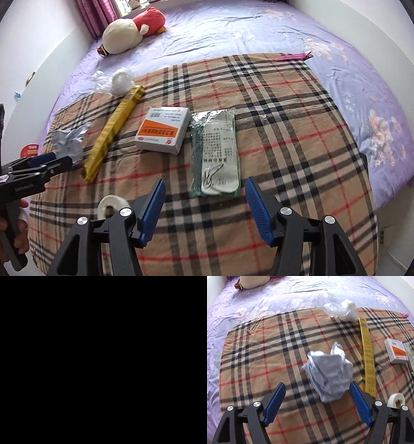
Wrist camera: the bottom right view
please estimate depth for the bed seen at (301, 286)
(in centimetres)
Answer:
About 66.8 cm.
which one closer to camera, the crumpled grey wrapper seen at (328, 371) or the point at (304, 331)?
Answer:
The crumpled grey wrapper seen at (328, 371).
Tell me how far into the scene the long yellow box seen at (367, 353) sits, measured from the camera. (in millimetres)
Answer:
About 143 mm.
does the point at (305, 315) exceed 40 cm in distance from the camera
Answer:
No.
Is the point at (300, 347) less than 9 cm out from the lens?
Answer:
No.
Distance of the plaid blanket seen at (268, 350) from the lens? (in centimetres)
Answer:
About 15.5 cm.
